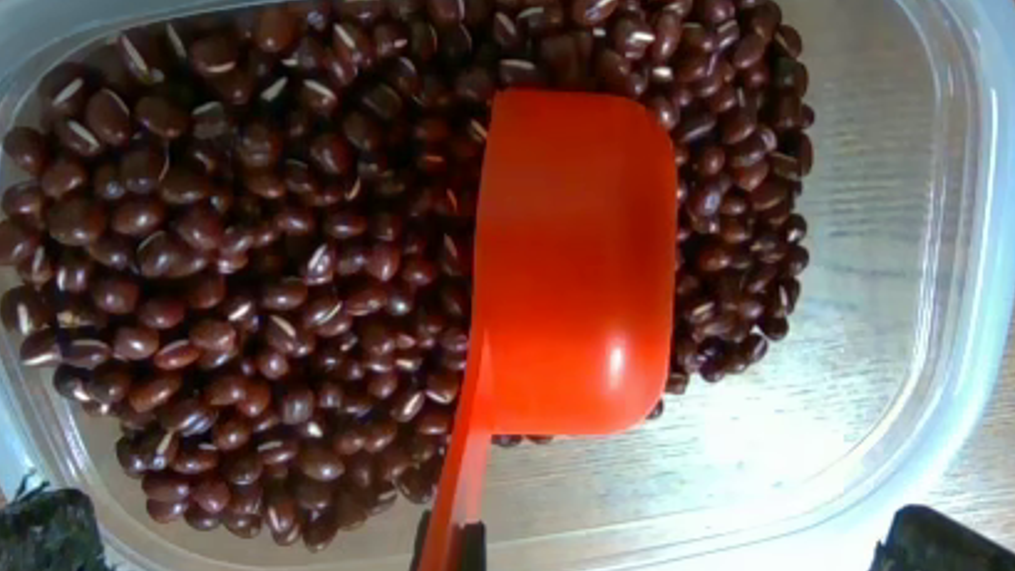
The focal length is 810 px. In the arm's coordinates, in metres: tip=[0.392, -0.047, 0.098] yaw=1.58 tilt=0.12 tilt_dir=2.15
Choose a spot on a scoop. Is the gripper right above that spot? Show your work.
Scoop: at (574, 234)
Spot straight below the gripper: (473, 349)
Gap right in the image ≈ 0.014 m
Gap up in the image ≈ 0.025 m
Image right, in the arm's axes = (cos(yaw), sin(yaw)) = (cos(1.58), sin(1.58)) = (-0.009, 1.000)
Image up, in the arm's axes = (-sin(yaw), cos(yaw)) = (-1.000, -0.009)
Move = gap right * image right + gap up * image up = 0.014 * (-0.009, 1.000) + 0.025 * (-1.000, -0.009) = (-0.025, 0.014) m
New position = tip + move = (0.392, -0.047) + (-0.025, 0.014) = (0.367, -0.033) m
Length of the move = sqrt((-0.025)^2 + 0.014^2) = 0.029 m
Lined up (within 0.02 m)? 0.029 >= 0.02, so no
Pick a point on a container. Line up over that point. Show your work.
Container: at (758, 485)
Spot straight below the gripper: (473, 349)
Gap right in the image ≈ 0.085 m
Gap up in the image ≈ -0.081 m
Image right, in the arm's axes = (cos(yaw), sin(yaw)) = (cos(1.58), sin(1.58)) = (-0.009, 1.000)
Image up, in the arm's axes = (-sin(yaw), cos(yaw)) = (-1.000, -0.009)
Move = gap right * image right + gap up * image up = 0.085 * (-0.009, 1.000) + (-0.081) * (-1.000, -0.009) = (0.080, 0.086) m
New position = tip + move = (0.392, -0.047) + (0.080, 0.086) = (0.472, 0.039) m
Length of the move = sqrt(0.080^2 + 0.086^2) = 0.117 m
Already lined up (within 0.02 m)? 0.117 >= 0.02, so no
